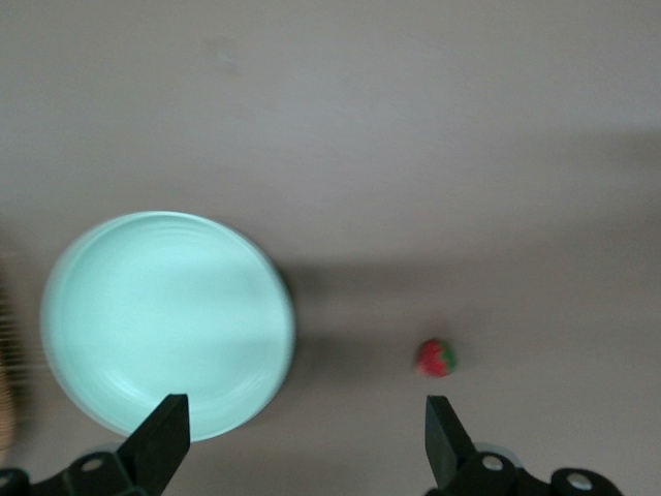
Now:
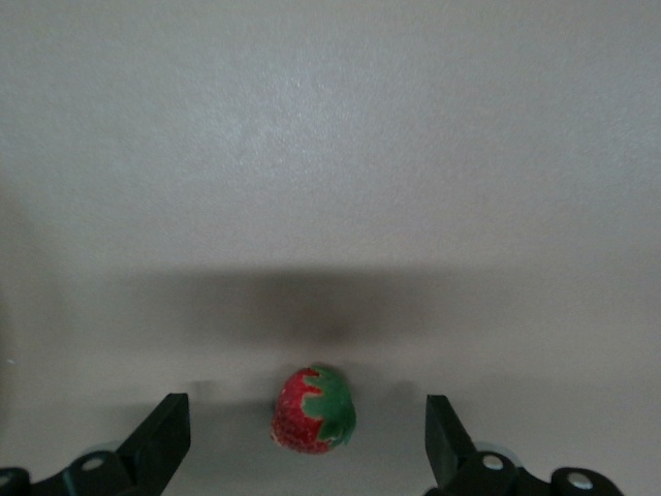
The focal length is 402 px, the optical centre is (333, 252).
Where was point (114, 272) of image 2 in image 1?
[351, 293]
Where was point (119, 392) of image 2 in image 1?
[350, 346]
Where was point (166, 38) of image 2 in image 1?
[379, 192]
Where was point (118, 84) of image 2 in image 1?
[357, 212]
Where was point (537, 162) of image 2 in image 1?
[545, 244]
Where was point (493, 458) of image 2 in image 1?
on the gripper
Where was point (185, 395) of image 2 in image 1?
on the gripper
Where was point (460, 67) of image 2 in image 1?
[510, 202]
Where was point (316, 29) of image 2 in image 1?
[445, 186]
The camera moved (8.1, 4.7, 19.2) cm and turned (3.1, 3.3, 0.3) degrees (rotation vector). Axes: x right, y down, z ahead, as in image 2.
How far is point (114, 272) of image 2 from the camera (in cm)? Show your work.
In image 1: (351, 293)
Lens distortion: small
With the camera's turn undone = (351, 293) rotated by (-3.1, -3.3, -0.3) degrees = (328, 315)
Disparity in x = 328 - 114 = 214 px
Pixels from centre = 328 - 333 = -5 px
Depth = (focal length · move right - pixels from centre · move ahead) / disparity = (402 · 8.1 - (-5) · 19.2) / 214 = (3256.2 - (-96)) / 214 = 3352.2 / 214 = 15.7 cm
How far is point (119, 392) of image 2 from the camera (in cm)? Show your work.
In image 1: (350, 346)
Lens distortion: small
With the camera's turn undone = (350, 346) rotated by (-3.1, -3.3, -0.3) degrees = (327, 369)
Disparity in x = 327 - 119 = 208 px
Pixels from centre = 327 - 333 = -6 px
Depth = (focal length · move right - pixels from centre · move ahead) / disparity = (402 · 8.1 - (-6) · 19.2) / 208 = (3256.2 - (-115.2)) / 208 = 3371.4 / 208 = 16.2 cm
